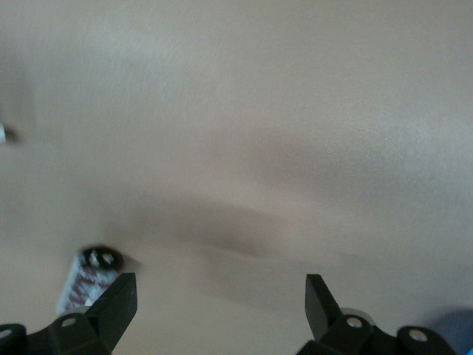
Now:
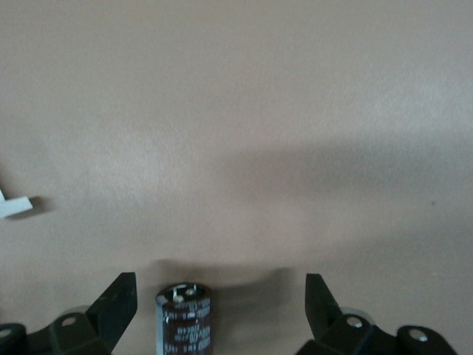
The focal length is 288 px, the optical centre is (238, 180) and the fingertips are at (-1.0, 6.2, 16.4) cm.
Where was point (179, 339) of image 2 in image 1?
[81, 290]
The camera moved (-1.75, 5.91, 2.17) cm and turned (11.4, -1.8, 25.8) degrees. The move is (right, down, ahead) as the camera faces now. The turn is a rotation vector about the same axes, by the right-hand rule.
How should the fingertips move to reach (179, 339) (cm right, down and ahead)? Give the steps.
Match in image 1: (81, 290)
Lens distortion: small
Without the rotation = (81, 290) rotated by (-11.4, 1.8, -25.8) degrees = (157, 423)
Shift in y = 423 − 339 = 84 px
Pixels from centre = 423 − 180 = 243 px
Depth = (focal length × move down − pixels from centre × move ahead) / shift = (288 × 5.91 − 243 × 2.17) / 84 = (1702.08 − 527.31) / 84 = 1174.77 / 84 = 14.0 cm
Right of the camera = (x − centre x) × depth / focal length = (179 − 238) × 14.0 / 288 = -2.9 cm
Down from the camera = (y − centre y) × depth / focal length = (339 − 180) × 14.0 / 288 = 7.7 cm
Offset = (right, down, depth) − fingertips = (-2.9, 7.7, 14.0) − (-1.0, 6.2, 16.4) = (-1.9, 1.5, -2.4) cm
Would the fingertips close on that exact spot? maybe
